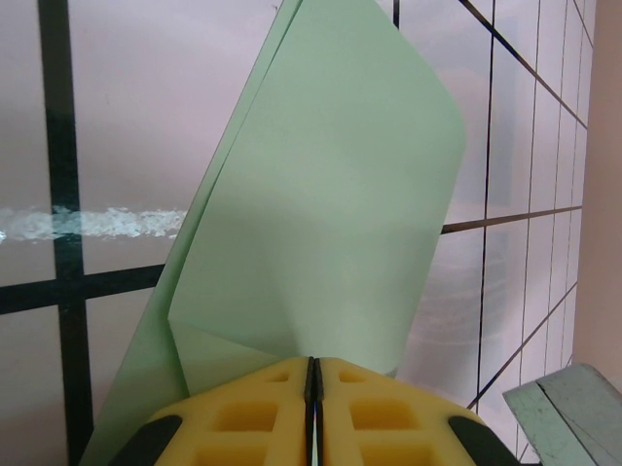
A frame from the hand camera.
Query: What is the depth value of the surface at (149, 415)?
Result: Roughly 2.8 inches from the viewpoint.
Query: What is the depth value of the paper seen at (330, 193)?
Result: Roughly 4.1 inches from the viewpoint.
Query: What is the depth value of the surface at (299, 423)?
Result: Roughly 2.4 inches from the viewpoint.
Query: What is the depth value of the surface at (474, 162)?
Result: Roughly 7.5 inches from the viewpoint.
